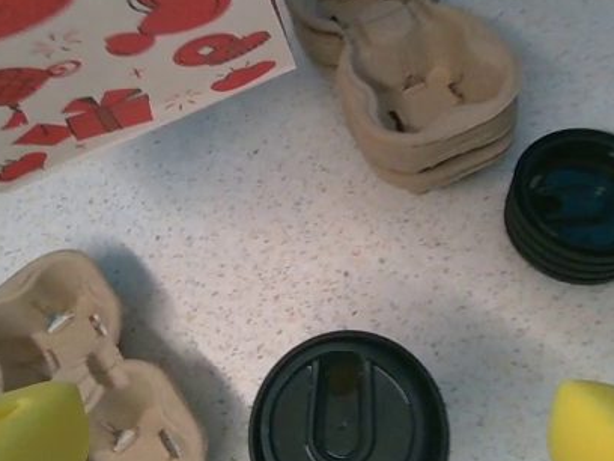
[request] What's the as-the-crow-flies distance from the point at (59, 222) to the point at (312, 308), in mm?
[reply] 237 mm
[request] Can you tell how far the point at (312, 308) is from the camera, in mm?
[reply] 412 mm
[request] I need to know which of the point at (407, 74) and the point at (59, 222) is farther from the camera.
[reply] the point at (59, 222)
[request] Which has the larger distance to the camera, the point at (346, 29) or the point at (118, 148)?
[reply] the point at (118, 148)
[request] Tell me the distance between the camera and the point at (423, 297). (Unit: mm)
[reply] 398 mm
